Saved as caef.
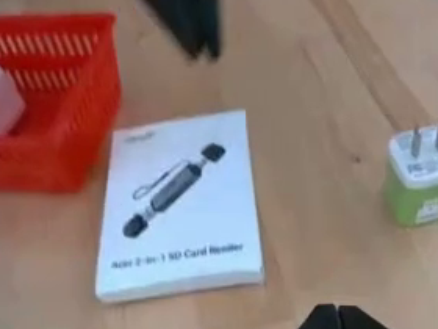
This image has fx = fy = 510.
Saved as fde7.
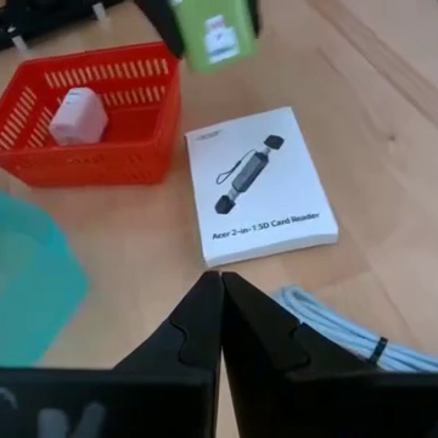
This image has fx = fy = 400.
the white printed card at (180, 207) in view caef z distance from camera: 27.5cm
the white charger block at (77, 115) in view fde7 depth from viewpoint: 31.6cm
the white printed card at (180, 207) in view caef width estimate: 8.3cm
